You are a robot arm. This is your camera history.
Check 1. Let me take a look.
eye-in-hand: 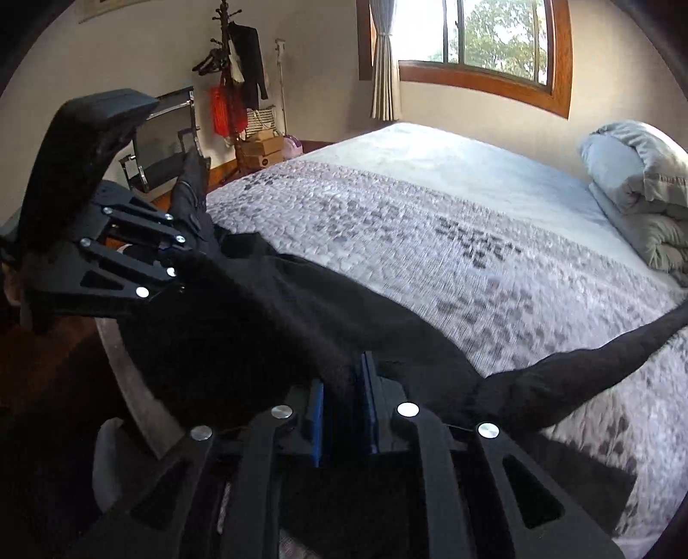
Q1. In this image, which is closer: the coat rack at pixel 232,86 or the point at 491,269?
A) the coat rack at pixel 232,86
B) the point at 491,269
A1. B) the point at 491,269

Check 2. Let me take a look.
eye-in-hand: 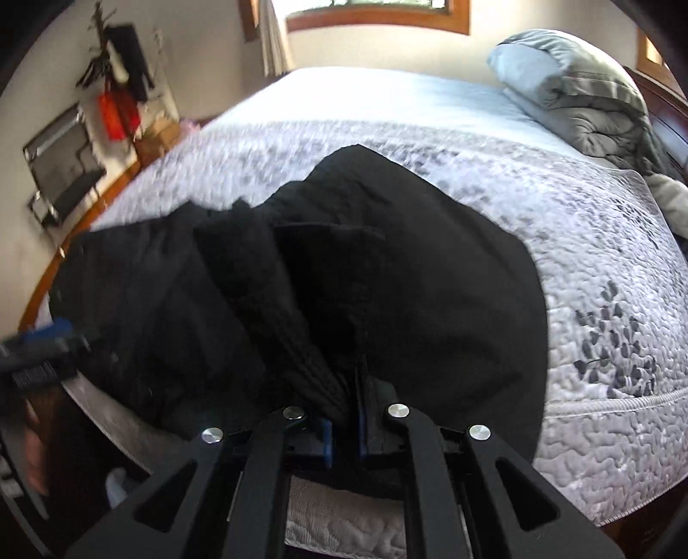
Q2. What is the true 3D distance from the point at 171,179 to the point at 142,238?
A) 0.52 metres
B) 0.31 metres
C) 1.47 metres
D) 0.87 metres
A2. B) 0.31 metres

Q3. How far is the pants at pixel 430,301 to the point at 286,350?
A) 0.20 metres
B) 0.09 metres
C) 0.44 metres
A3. B) 0.09 metres

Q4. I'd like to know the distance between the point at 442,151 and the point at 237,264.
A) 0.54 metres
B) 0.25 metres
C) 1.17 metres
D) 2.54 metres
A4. A) 0.54 metres

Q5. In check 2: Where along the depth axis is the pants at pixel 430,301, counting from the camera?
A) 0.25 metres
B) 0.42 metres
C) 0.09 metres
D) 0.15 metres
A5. D) 0.15 metres

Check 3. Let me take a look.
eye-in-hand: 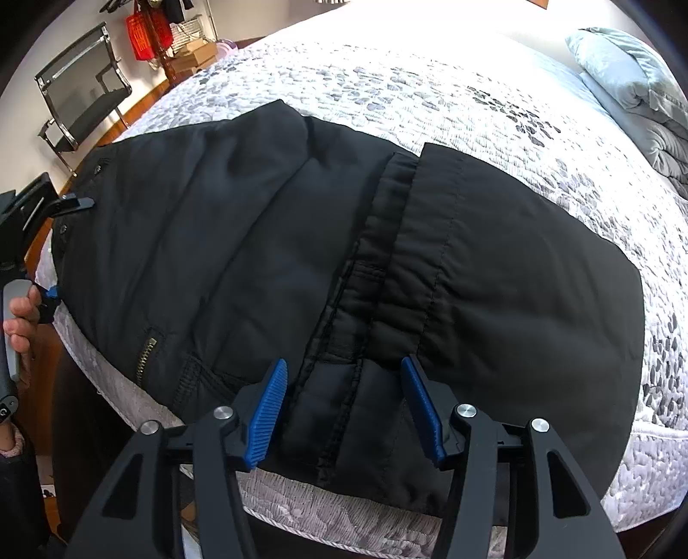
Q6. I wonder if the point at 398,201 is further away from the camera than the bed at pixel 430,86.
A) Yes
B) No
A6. B) No

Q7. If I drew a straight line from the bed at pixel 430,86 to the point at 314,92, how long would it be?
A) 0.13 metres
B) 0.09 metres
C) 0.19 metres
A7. C) 0.19 metres

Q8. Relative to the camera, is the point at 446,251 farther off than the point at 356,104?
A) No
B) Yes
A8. A) No

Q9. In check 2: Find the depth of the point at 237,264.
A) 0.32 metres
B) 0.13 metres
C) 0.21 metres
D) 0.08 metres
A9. D) 0.08 metres

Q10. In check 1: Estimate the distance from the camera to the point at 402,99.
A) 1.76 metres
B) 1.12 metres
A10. A) 1.76 metres

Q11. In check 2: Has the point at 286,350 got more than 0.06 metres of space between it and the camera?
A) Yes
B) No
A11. A) Yes

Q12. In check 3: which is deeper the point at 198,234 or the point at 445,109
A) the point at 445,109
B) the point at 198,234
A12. A) the point at 445,109

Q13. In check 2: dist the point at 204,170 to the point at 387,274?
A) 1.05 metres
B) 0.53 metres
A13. B) 0.53 metres

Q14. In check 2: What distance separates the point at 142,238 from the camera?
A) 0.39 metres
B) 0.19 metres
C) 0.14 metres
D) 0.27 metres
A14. D) 0.27 metres

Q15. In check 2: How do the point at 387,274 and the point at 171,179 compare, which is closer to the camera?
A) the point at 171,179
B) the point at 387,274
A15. B) the point at 387,274

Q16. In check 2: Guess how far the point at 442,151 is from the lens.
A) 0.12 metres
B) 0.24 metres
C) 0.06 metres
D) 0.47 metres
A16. D) 0.47 metres

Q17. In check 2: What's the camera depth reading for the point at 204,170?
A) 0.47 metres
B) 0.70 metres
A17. A) 0.47 metres

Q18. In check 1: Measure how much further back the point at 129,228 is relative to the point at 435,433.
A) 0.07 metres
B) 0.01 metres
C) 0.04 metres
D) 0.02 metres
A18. A) 0.07 metres

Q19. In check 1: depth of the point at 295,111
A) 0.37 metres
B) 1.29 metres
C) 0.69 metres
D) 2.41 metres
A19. D) 2.41 metres

